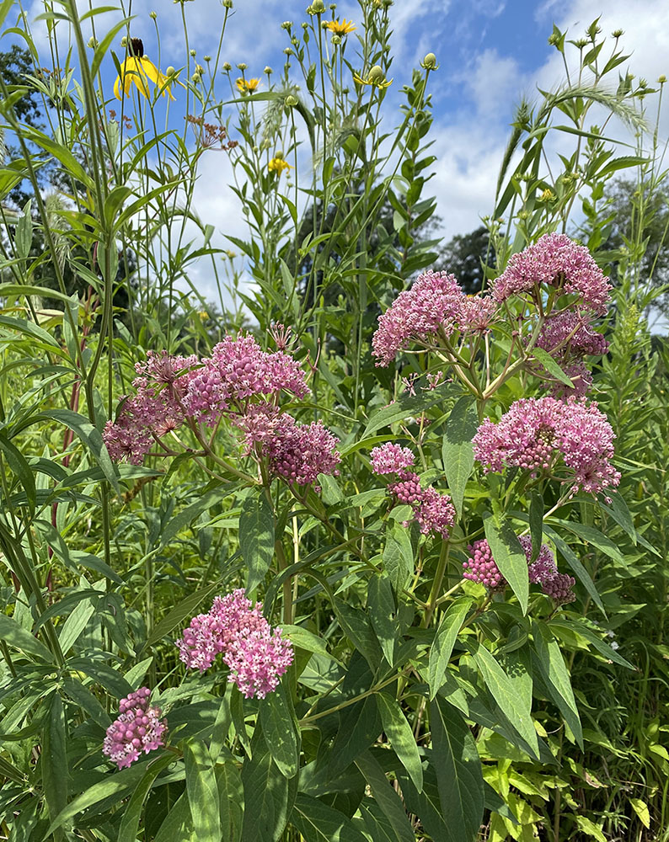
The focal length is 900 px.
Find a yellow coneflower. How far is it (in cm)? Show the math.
Location: (139, 73)
Endpoints: (130, 39), (170, 98)
Apparent size = sqrt((170 - 130)**2 + (98 - 39)**2) = 71 px
Actual size ~ 6.4 cm
Distance = focal length * actual size / apparent size = 900 * 6.4 / 71 = 81.1 cm
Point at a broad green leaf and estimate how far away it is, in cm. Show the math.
Location: (55, 756)
Endpoints: (55, 817), (56, 692)
Apparent size = sqrt((56 - 55)**2 + (817 - 692)**2) = 125 px
Actual size ~ 7.2 cm
Distance = focal length * actual size / apparent size = 900 * 7.2 / 125 = 51.8 cm
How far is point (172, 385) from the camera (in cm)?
57.2
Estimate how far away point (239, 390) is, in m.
0.547
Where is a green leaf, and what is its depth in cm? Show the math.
Location: (557, 678)
Endpoints: (537, 622), (582, 748)
Apparent size = sqrt((582 - 537)**2 + (748 - 622)**2) = 134 px
Actual size ~ 8.1 cm
Distance = focal length * actual size / apparent size = 900 * 8.1 / 134 = 54.4 cm
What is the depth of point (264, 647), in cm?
49.0
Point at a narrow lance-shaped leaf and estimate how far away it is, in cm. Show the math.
Location: (459, 448)
Endpoints: (458, 515), (463, 397)
Apparent size = sqrt((463 - 458)**2 + (515 - 397)**2) = 118 px
Actual size ~ 7.3 cm
Distance = focal length * actual size / apparent size = 900 * 7.3 / 118 = 55.7 cm
